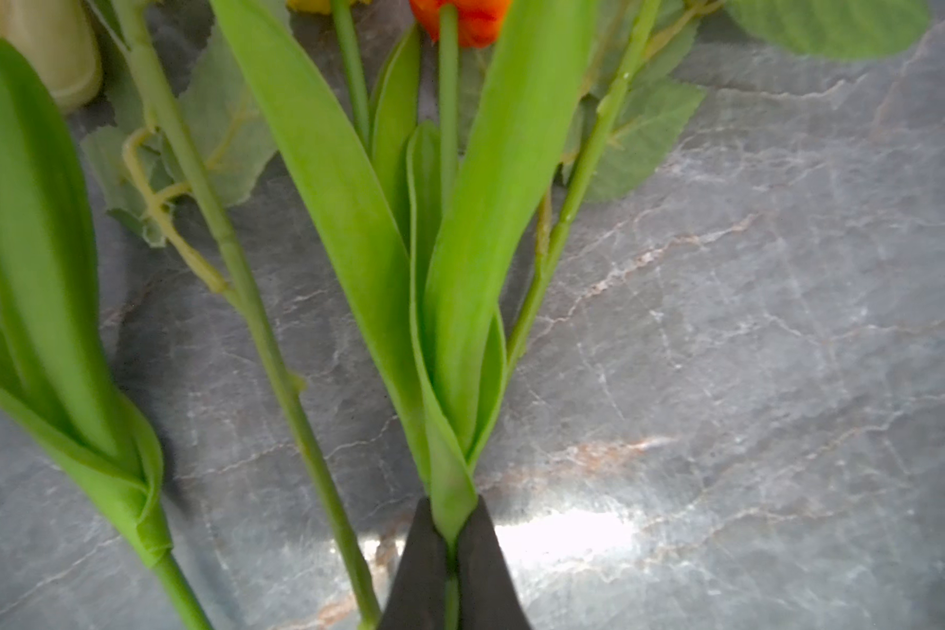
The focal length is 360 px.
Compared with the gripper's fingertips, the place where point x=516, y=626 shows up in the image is lower.
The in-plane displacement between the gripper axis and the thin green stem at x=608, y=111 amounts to 48 millimeters right and 90 millimeters up.
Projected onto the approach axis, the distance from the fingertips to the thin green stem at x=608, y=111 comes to 53 millimeters.
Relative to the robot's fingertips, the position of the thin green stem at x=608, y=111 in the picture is higher.
